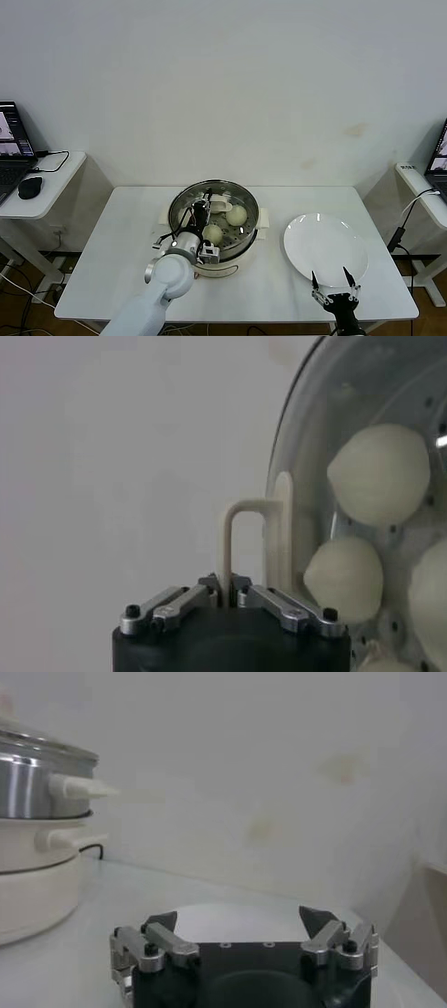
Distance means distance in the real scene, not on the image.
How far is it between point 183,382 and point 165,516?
23.4cm

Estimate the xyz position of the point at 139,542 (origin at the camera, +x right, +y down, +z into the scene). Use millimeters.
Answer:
(-139, 64, 489)

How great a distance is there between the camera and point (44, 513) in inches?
18.97

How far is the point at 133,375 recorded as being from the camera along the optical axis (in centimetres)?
51.3

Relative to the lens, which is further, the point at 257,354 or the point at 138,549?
the point at 257,354

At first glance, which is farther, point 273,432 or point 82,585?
point 273,432

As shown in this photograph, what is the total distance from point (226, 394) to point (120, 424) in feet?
0.628

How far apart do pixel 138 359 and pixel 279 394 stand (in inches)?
10.10

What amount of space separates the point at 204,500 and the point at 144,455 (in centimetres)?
12.7

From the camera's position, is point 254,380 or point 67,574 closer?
point 67,574

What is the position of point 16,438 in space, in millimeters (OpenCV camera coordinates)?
(-350, -111, 487)

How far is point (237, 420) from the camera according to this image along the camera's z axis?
0.524 m

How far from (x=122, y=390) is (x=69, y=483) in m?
0.182

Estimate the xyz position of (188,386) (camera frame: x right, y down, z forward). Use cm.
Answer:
(-6.3, -20.4, 52.1)

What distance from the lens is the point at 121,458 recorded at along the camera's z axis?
0.499 meters

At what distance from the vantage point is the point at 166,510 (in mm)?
497

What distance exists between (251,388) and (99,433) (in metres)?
0.274

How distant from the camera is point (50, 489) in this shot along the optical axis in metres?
0.486

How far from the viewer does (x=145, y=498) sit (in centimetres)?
49.6

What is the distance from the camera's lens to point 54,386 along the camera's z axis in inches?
19.74

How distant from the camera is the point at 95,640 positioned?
0.469 meters
